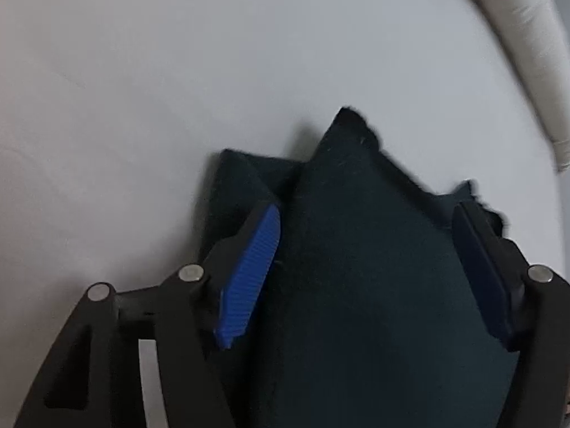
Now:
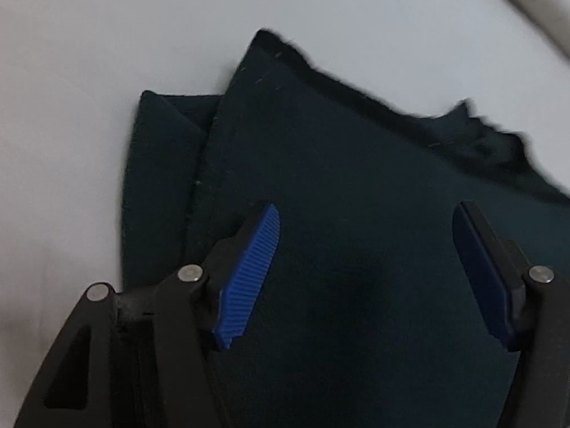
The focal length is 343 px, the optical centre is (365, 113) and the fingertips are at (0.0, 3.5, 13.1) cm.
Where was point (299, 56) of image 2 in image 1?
[376, 141]
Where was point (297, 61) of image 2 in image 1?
[373, 145]
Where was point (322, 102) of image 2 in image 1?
[375, 180]
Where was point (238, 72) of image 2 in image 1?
[321, 149]
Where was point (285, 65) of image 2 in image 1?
[365, 149]
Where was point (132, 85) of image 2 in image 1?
[209, 138]
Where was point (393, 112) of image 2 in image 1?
[421, 190]
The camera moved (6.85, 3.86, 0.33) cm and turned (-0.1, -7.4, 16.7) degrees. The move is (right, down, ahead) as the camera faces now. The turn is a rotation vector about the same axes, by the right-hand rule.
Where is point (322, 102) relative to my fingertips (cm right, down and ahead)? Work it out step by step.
Match in image 1: (375, 180)
Lens distortion: small
Without the rotation = (375, 180) rotated by (0.1, 7.4, -16.7) degrees = (438, 168)
Parallax in x = 438 - 322 = 116 px
Pixels from centre = 438 - 365 = 73 px
Depth = (focal length × move right - pixels from centre × move ahead) / parallax = (343 × 6.85 - 73 × 0.33) / 116 = (2349.55 - 24.09) / 116 = 2325.46 / 116 = 20.0 cm
Right of the camera = (x - centre x) × depth / focal length = (322 - 365) × 20.0 / 343 = -2.5 cm
Down from the camera = (y - centre y) × depth / focal length = (102 - 113) × 20.0 / 343 = -0.6 cm
Offset = (right, down, depth) - fingertips = (-2.5, -0.6, 20.0) - (0.0, 3.5, 13.1) = (-2.5, -4.1, 6.9) cm
Between the fingers? no
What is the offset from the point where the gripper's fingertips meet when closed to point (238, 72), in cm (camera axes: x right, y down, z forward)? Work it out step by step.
Match in image 1: (321, 149)
Lens distortion: small
Without the rotation = (321, 149) rotated by (0.1, 7.4, -16.7) degrees = (377, 153)
Parallax in x = 377 - 238 = 139 px
Pixels from centre = 377 - 365 = 12 px
Depth = (focal length × move right - pixels from centre × move ahead) / parallax = (343 × 6.85 - 12 × 0.33) / 139 = (2349.55 - 3.96) / 139 = 2345.59 / 139 = 16.9 cm
Right of the camera ≈ -6.6 cm
Down from the camera ≈ -2.1 cm
Offset = (right, down, depth) - fingertips = (-6.6, -2.1, 16.9) - (0.0, 3.5, 13.1) = (-6.6, -5.6, 3.8) cm
Between the fingers? no
